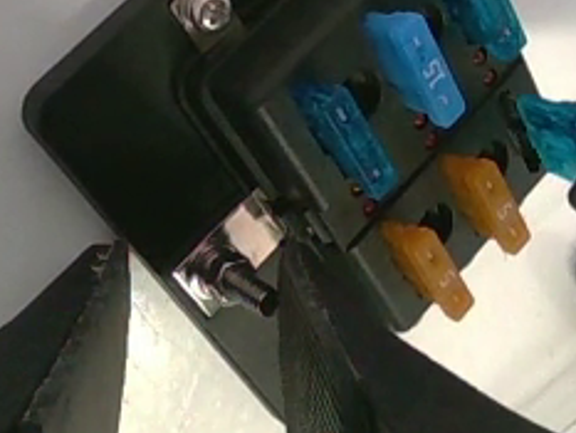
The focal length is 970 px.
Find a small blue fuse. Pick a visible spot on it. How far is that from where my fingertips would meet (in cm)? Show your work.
Where the fingertips would meet: at (160, 254), depth ≈ 15.0 cm
Small blue fuse: at (330, 110), depth ≈ 13.9 cm
Ahead = object depth - fingertip depth = 13.9 - 15.0 = -1.1 cm
Right of the fingertips ≈ 2.5 cm
Down from the fingertips ≈ -2.2 cm
Distance = sqrt(ahead^2 + right^2 + down^2) = sqrt((-1.1)^2 + 2.5^2 + (-2.2)^2) = 3.5 cm
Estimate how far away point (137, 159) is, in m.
0.147
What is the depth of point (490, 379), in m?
0.213
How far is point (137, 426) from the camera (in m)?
0.165
